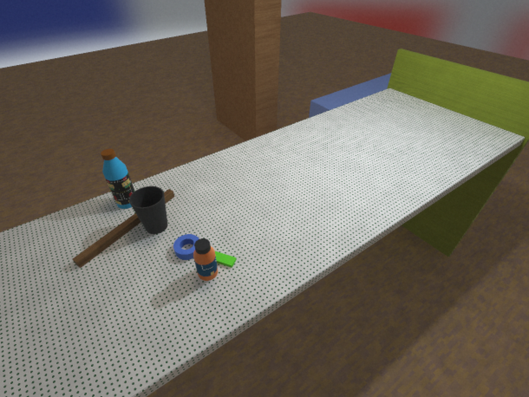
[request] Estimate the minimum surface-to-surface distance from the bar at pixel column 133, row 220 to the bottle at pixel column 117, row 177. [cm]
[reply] ~4.7 centimeters
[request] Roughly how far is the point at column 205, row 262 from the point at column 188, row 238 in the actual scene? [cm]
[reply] ~12.2 centimeters
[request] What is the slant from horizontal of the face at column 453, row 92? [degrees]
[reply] ~90°
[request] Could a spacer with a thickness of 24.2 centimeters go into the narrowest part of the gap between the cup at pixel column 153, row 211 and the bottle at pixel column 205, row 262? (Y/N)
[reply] N
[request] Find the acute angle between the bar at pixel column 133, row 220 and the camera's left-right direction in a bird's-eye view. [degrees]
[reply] ~57°
